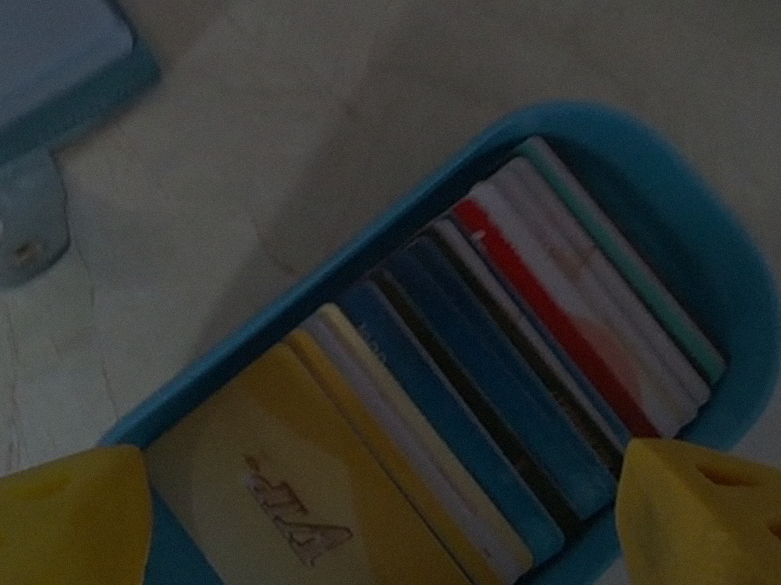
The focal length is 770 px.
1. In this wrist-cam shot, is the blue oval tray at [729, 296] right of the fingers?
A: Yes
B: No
A: Yes
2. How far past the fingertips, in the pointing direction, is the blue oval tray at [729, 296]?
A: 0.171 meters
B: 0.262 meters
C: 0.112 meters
C: 0.112 meters
